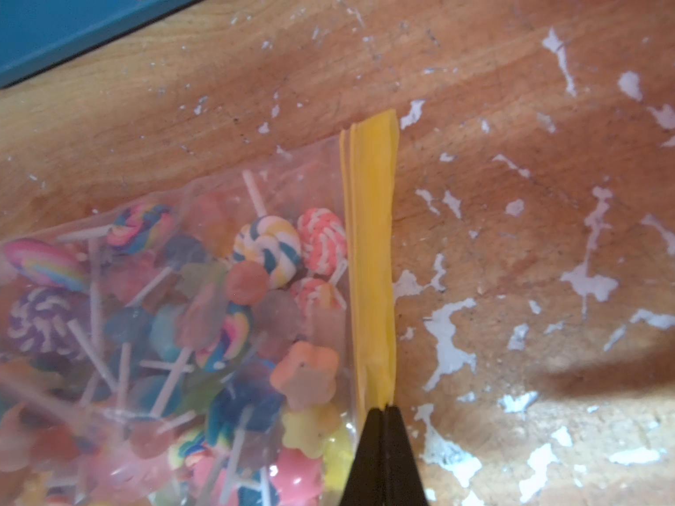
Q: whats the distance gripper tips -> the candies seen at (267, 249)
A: The candies seen at (267, 249) sits 70 mm from the gripper's fingertips.
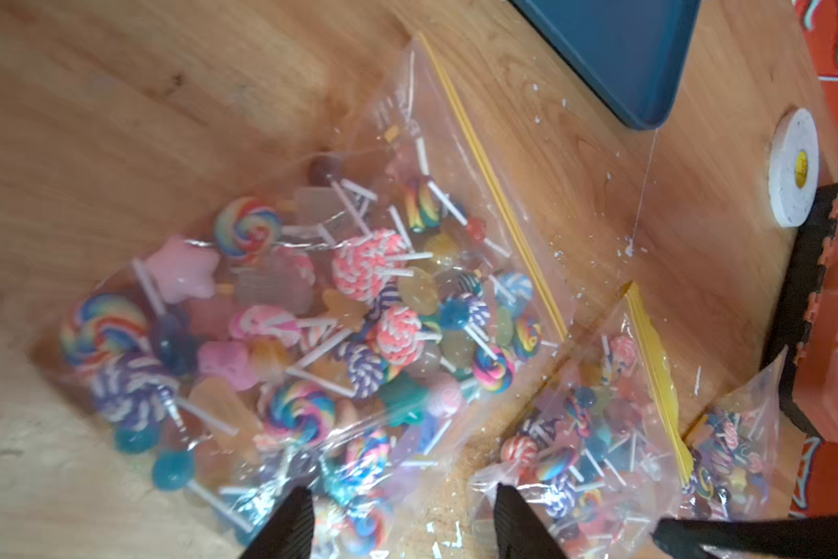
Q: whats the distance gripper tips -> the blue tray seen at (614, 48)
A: The blue tray seen at (614, 48) sits 301 mm from the gripper's fingertips.
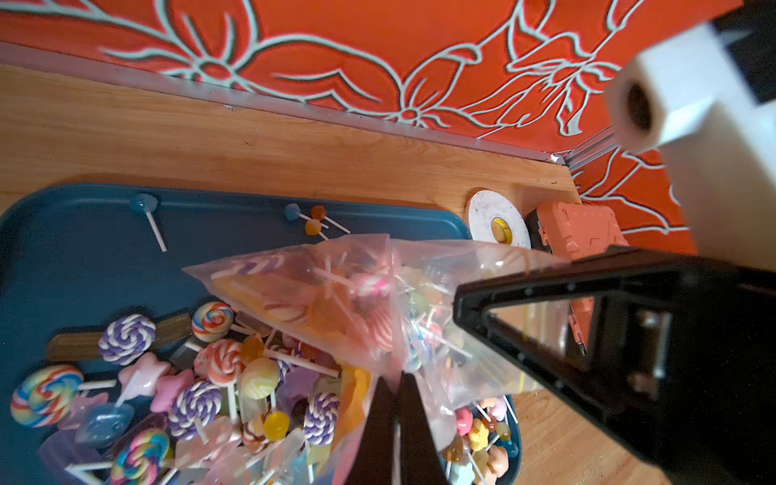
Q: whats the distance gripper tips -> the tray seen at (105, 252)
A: The tray seen at (105, 252) sits 214 mm from the gripper's fingertips.
